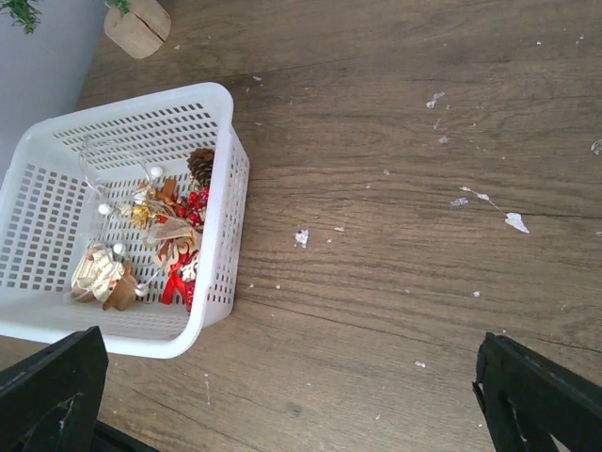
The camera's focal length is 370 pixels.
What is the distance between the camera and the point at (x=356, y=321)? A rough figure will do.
Its depth is about 0.35m.
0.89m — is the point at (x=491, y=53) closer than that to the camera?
Yes
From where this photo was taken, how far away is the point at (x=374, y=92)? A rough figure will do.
About 0.41m.
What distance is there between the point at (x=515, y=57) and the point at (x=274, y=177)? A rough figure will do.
~0.28m
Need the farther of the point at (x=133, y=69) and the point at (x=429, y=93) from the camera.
Probably the point at (x=133, y=69).
